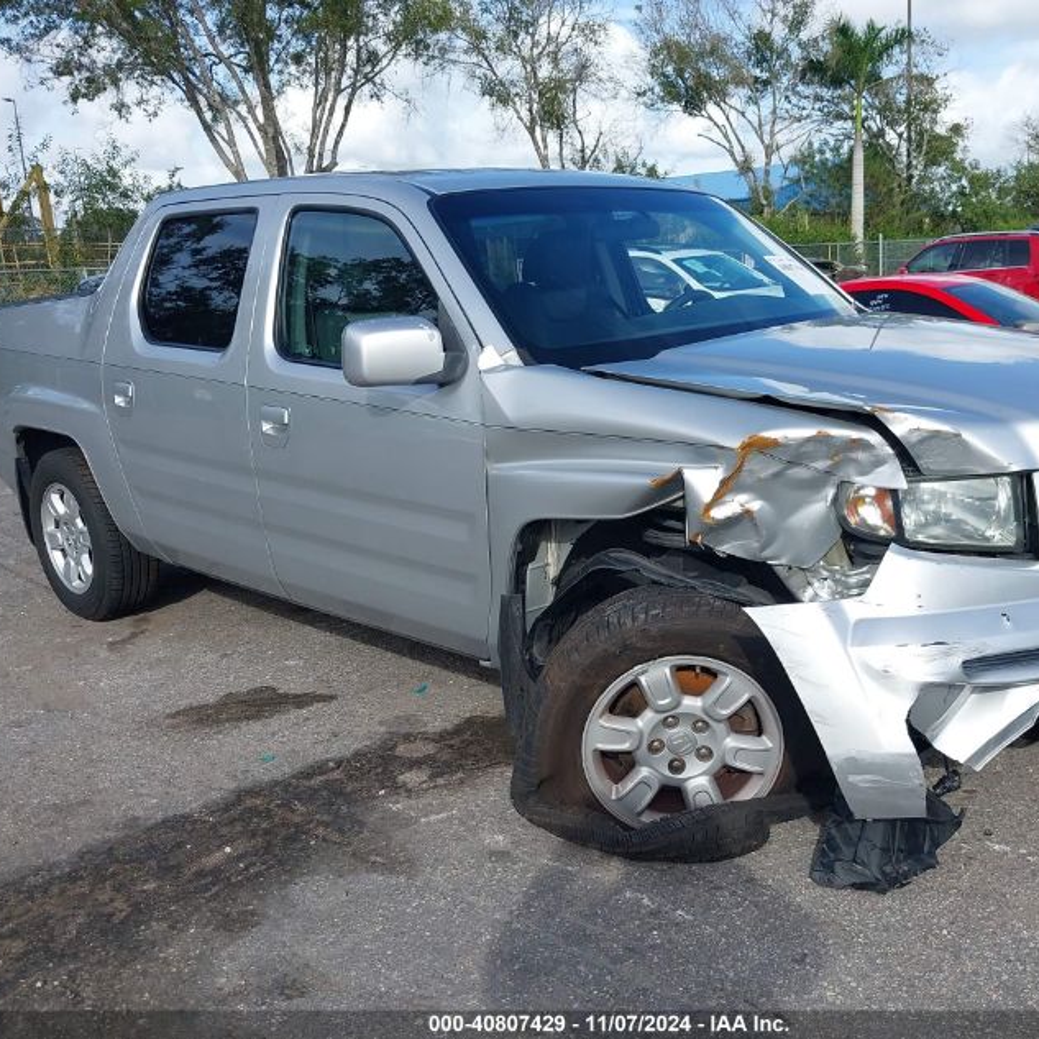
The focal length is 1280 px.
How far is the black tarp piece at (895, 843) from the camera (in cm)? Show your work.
Edge pixels: (812, 854), (960, 828)
Actual size: about 37.2 cm
Size in the image = sqrt((960 - 812)^2 + (854 - 828)^2) = 150 px
Depth = focal length * actual size / size in the image = 1280 * 37.2 / 150 = 317.4 cm
